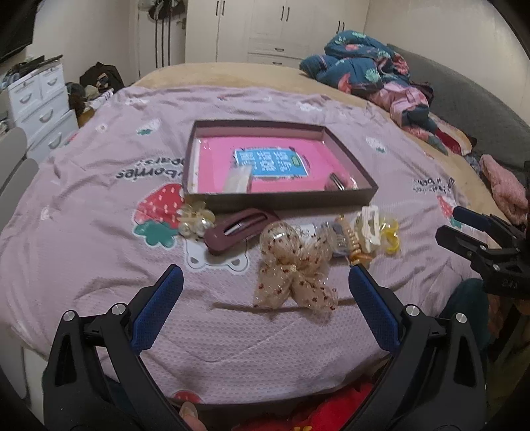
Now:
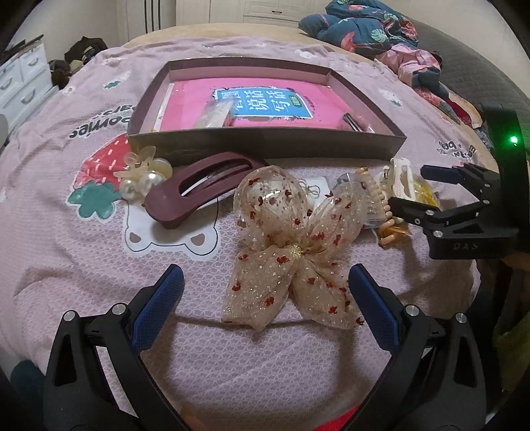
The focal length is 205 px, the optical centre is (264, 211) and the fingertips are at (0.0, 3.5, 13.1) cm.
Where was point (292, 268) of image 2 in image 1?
[291, 276]
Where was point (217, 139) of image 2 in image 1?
[242, 197]
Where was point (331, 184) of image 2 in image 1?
[317, 228]
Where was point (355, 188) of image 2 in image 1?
[329, 231]
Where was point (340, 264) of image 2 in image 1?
[319, 274]
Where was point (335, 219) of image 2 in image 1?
[316, 249]
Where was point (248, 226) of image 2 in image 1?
[267, 254]
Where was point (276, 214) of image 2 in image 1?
[282, 247]
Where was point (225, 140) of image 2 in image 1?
[247, 197]
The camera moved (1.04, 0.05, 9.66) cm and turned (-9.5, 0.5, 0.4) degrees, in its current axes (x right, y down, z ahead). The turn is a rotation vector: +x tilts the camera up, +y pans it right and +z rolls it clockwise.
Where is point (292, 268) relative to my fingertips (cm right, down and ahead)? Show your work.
Same point in image 1: (291, 276)
Lens distortion: too large to triangulate
Estimated depth ≈ 10.5 cm
Right of the camera = (x - centre x) × depth / focal length = (292 - 264) × 10.5 / 205 = 1.4 cm
Down from the camera = (y - centre y) × depth / focal length = (268 - 211) × 10.5 / 205 = 2.9 cm
From the fingertips = (right, down, depth) - fingertips = (1.4, 2.9, 10.5) - (0.0, 3.5, 13.1) = (1.4, -0.6, -2.6) cm
Is that point where the fingertips would close? maybe
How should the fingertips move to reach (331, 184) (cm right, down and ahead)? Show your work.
Same point in image 1: (317, 228)
Lens distortion: too large to triangulate
Estimated depth ≈ 16.0 cm
Right of the camera ≈ 5.5 cm
Down from the camera ≈ -2.2 cm
From the fingertips = (right, down, depth) - fingertips = (5.5, -2.2, 16.0) - (0.0, 3.5, 13.1) = (5.5, -5.7, 2.9) cm
Is that point where the fingertips would close? no
